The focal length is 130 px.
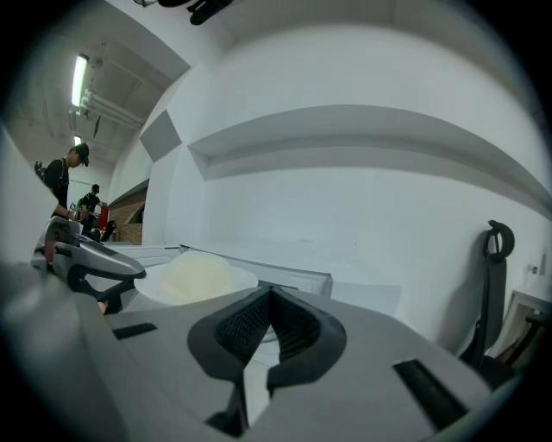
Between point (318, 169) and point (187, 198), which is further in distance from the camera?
point (187, 198)

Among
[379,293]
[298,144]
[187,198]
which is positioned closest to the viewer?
[379,293]

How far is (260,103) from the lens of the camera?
409 mm

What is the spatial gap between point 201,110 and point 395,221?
106.4 centimetres

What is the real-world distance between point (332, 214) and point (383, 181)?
0.764 feet

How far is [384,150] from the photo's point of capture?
38.7cm

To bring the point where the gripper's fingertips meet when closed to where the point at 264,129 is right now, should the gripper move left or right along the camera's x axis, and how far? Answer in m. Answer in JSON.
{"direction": "left", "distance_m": 0.038}

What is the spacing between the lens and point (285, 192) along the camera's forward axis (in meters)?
0.511

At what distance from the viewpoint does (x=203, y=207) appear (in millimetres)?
669

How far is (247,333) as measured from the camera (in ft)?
0.238

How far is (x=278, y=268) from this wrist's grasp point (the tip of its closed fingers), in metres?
0.095

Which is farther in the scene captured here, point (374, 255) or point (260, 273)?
point (374, 255)

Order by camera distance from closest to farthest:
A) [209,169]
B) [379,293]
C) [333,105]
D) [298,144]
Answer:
[379,293], [333,105], [298,144], [209,169]

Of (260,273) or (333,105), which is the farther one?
(333,105)

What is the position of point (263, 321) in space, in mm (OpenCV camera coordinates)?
(-10, 84, 92)

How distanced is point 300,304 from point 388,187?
0.526 m

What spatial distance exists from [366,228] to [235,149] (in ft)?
2.301

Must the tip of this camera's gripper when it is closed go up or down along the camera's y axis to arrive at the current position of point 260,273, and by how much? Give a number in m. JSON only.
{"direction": "down", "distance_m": 0.035}

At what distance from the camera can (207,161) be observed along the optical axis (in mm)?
683

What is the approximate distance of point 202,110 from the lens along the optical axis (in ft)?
1.787

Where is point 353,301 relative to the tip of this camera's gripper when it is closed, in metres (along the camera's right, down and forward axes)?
(0.101, 0.045, 0.022)

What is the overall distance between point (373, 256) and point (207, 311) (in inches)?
19.65

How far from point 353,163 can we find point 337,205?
17.9cm

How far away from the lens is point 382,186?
1.271 feet

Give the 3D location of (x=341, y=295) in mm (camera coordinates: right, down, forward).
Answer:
(80, 91, 135)

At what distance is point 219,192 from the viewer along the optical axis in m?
0.633

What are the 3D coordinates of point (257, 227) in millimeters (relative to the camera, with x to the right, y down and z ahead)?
(-75, 28, 540)
